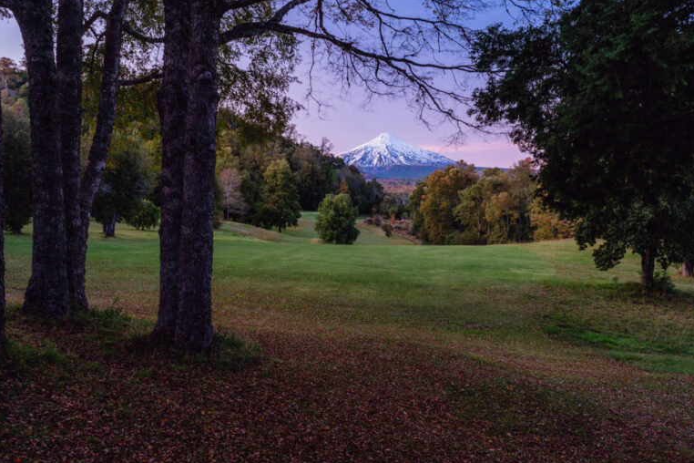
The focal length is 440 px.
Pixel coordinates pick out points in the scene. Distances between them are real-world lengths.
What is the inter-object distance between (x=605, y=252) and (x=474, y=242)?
153 ft

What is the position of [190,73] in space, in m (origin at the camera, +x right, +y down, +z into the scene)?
(-2.34, -2.39, 6.56)

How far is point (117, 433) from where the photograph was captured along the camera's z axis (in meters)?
4.47

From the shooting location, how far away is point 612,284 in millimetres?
22612

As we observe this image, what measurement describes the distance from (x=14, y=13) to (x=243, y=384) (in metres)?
7.19

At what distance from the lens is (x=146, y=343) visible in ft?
22.5

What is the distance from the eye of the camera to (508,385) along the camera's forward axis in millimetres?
7915

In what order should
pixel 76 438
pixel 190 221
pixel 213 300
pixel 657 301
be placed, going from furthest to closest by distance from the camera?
pixel 657 301
pixel 213 300
pixel 190 221
pixel 76 438

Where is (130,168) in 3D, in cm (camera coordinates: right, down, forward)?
(-1773, -528, 3646)

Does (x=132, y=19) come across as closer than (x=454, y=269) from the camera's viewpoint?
Yes

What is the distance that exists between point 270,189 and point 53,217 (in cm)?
5735

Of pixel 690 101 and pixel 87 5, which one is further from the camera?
pixel 87 5

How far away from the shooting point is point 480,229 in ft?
227

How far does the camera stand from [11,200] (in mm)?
30821

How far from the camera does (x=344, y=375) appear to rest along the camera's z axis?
7.37 m

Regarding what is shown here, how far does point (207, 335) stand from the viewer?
6.97 m

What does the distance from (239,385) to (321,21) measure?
636cm

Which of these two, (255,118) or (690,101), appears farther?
(255,118)

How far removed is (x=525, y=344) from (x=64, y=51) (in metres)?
13.7

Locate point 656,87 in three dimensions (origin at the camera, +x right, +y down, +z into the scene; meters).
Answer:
(3.28, -1.53, 4.45)

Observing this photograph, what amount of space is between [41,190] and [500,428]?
313 inches

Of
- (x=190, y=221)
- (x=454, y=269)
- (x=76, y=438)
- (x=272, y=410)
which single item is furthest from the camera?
(x=454, y=269)

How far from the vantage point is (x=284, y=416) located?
5485 millimetres
